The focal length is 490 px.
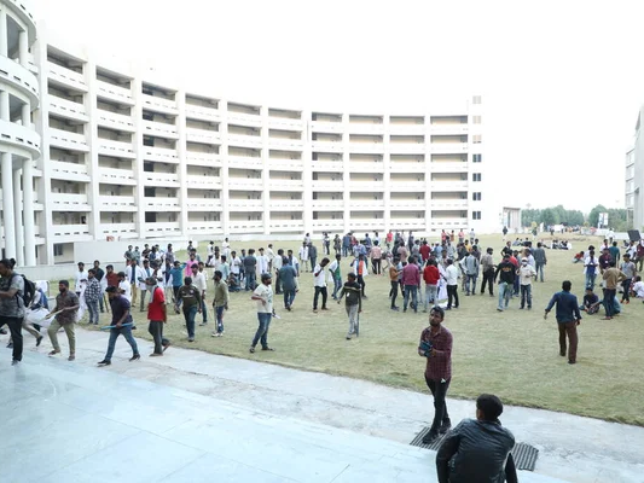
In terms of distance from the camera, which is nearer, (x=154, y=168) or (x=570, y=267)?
(x=570, y=267)

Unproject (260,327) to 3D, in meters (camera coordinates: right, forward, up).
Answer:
(-1.41, 11.24, -1.98)

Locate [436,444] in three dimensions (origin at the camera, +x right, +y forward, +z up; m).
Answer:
(1.50, 6.47, -2.67)

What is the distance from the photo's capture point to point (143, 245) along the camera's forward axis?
116ft

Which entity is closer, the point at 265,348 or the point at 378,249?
the point at 265,348

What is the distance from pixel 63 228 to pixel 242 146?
2382 centimetres

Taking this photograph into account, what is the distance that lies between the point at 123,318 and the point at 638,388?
9744 millimetres

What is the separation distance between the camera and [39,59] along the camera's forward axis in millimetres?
36498

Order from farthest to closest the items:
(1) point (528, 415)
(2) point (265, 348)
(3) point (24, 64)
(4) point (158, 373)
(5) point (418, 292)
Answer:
(3) point (24, 64), (5) point (418, 292), (2) point (265, 348), (4) point (158, 373), (1) point (528, 415)

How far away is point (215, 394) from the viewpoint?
848 cm

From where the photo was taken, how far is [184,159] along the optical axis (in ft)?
172

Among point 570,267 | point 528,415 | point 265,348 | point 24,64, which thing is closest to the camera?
point 528,415

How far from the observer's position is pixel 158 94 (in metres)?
51.7

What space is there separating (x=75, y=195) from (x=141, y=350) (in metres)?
34.9

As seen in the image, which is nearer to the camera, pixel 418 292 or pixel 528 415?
pixel 528 415

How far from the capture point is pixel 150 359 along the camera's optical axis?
35.5 feet

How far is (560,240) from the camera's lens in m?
42.2

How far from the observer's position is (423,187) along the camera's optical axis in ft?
218

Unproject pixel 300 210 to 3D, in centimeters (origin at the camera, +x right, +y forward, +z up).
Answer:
(-278, 6287, 394)

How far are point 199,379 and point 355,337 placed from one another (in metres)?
4.62

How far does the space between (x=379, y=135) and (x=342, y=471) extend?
63900 millimetres

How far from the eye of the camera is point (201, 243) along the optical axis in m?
45.1

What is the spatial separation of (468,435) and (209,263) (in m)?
19.0
